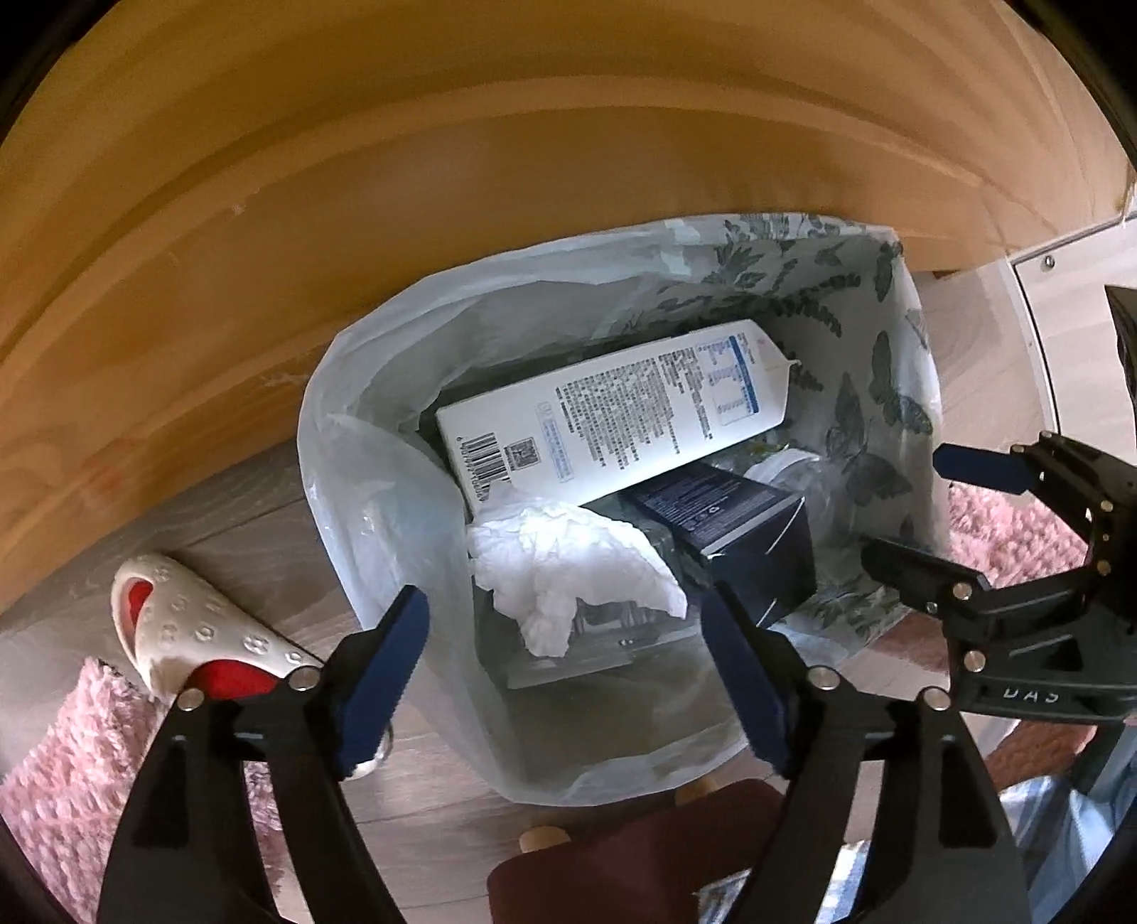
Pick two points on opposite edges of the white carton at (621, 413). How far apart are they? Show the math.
Actual size ≈ 6.9 cm
Opposite edges: (602, 356), (643, 479)
Apparent size = √((643 - 602)² + (479 - 356)²) = 130 px
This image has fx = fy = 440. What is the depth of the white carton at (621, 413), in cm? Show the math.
Distance from the camera = focal length · actual size / apparent size = 440 · 6.9 / 130 = 23.4 cm
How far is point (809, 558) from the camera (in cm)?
19.9
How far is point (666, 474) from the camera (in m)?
0.27
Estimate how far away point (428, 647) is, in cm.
11.4
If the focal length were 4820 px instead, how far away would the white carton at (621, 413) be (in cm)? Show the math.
Distance from the camera = focal length · actual size / apparent size = 4820 · 6.9 / 130 = 255.8 cm
